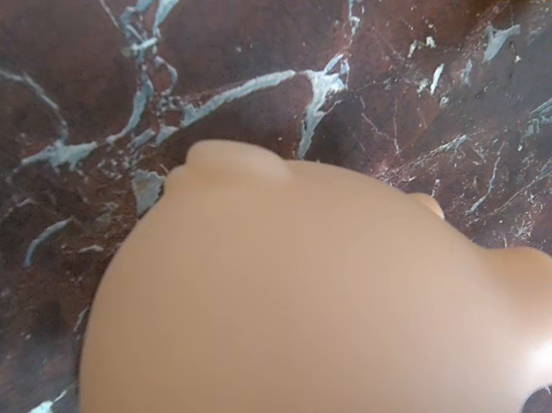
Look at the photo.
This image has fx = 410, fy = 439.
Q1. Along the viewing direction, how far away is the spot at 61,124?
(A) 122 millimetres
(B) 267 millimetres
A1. A

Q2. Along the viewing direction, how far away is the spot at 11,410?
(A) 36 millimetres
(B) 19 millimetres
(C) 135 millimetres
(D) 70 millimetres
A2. C

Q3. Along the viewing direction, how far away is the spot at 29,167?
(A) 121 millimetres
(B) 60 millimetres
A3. A

